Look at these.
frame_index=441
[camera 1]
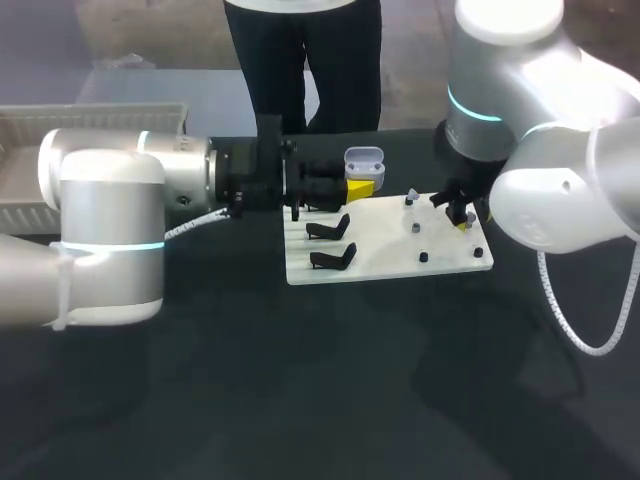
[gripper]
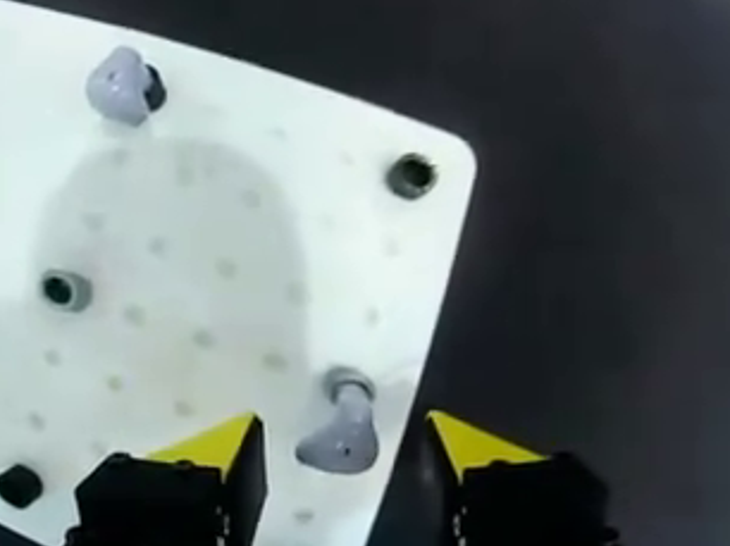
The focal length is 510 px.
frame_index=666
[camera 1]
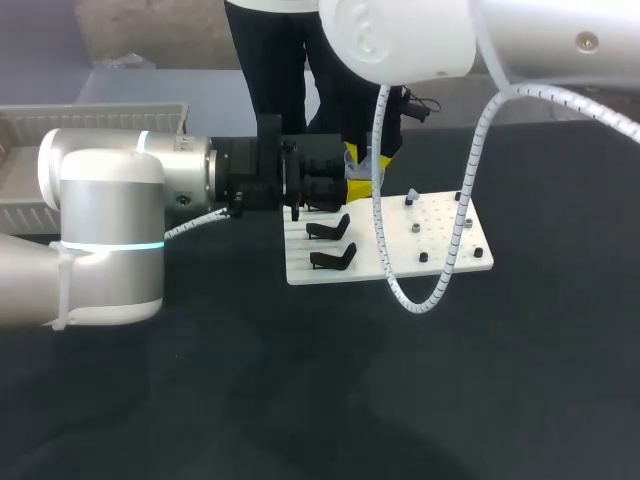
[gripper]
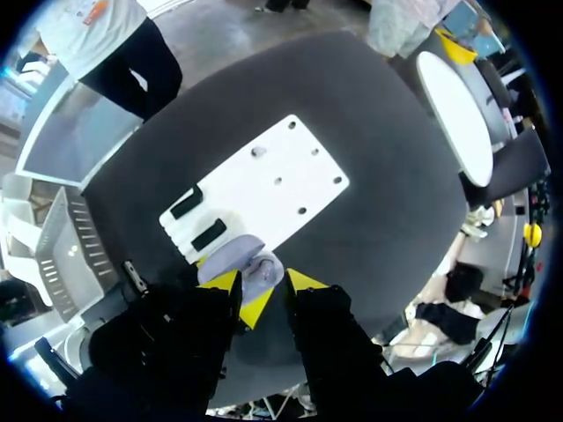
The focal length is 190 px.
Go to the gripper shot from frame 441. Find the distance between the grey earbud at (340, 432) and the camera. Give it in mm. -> approximately 103 mm
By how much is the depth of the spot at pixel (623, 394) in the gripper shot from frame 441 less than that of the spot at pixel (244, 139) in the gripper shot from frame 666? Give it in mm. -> 135 mm
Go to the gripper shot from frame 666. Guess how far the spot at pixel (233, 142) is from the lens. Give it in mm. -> approximately 292 mm
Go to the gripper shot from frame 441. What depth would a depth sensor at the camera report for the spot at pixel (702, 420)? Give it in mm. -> approximately 166 mm
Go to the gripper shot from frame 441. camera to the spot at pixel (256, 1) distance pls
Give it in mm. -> approximately 143 mm
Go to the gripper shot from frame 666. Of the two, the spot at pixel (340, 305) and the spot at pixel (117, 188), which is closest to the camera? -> the spot at pixel (340, 305)
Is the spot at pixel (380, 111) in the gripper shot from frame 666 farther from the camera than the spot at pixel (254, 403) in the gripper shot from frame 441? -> yes
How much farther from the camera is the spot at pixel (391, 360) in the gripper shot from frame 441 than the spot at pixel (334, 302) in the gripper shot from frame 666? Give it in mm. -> 57 mm
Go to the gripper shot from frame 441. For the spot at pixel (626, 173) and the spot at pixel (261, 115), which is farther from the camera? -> the spot at pixel (626, 173)
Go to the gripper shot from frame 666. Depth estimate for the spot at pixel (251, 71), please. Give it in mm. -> approximately 297 mm
